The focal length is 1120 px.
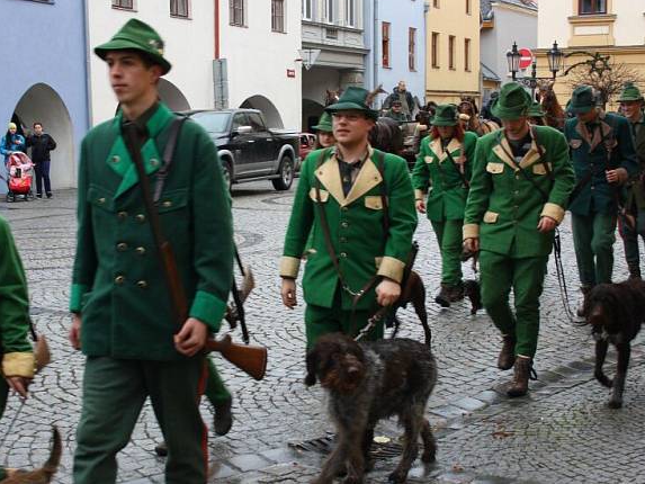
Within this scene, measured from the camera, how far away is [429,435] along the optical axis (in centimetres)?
568

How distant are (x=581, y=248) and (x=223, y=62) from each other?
25.2m

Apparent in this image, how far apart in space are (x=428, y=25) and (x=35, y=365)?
5236 cm

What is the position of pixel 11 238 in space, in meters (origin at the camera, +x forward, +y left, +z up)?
(4.39, 1.23, 0.02)

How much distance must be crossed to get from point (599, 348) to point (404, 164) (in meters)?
2.27

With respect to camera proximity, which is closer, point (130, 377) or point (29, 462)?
point (130, 377)

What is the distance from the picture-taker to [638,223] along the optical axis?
11.2 m

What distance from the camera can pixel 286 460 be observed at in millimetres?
5703

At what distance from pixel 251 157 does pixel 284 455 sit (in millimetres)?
19393

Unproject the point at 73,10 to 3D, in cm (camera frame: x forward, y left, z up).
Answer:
(2856, 635, 590)

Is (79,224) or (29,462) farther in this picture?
(29,462)

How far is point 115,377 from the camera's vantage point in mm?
3909

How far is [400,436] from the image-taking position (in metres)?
6.23

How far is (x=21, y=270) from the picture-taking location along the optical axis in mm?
4400

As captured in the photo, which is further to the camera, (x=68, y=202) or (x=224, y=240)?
(x=68, y=202)

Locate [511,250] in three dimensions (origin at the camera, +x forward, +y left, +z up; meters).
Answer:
(7.10, -1.20, -0.05)

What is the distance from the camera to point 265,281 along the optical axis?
38.2 ft

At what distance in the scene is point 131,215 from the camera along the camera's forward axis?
3.88 meters

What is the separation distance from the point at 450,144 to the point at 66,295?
392cm

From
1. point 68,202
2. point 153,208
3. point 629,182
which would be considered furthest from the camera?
point 68,202

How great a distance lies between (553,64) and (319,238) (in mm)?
27500

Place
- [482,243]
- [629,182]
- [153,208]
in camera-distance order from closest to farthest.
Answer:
[153,208] < [482,243] < [629,182]

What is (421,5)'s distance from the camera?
53.7 metres
